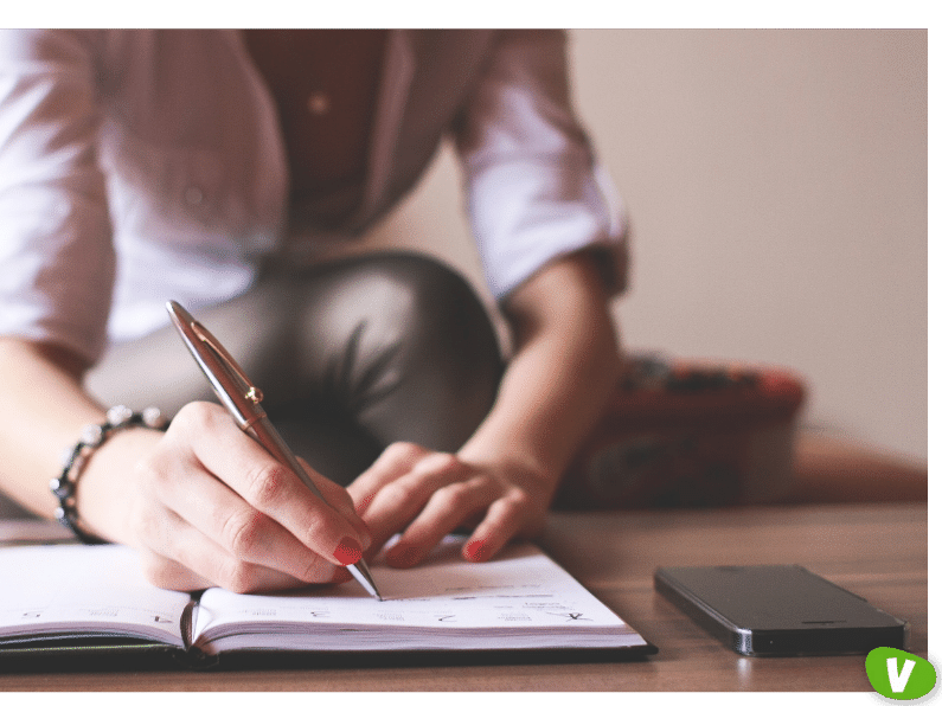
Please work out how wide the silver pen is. 1.1 centimeters
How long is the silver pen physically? 12.5 centimeters
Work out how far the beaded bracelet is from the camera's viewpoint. 47.0 centimeters
